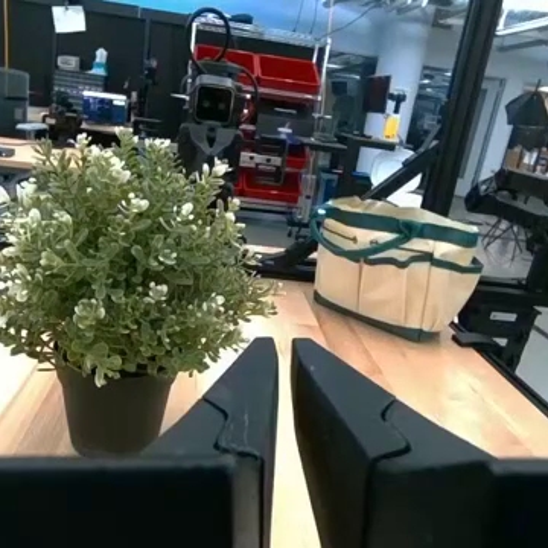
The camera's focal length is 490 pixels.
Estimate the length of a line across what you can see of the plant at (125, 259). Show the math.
True size ≈ 17.3 cm
Endpoints: (2, 219), (272, 308)
Apparent size = √((272 − 2)² + (308 − 219)²) = 284 px
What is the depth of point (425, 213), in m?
0.651
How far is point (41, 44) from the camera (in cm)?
403.4
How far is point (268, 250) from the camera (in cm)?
87.8
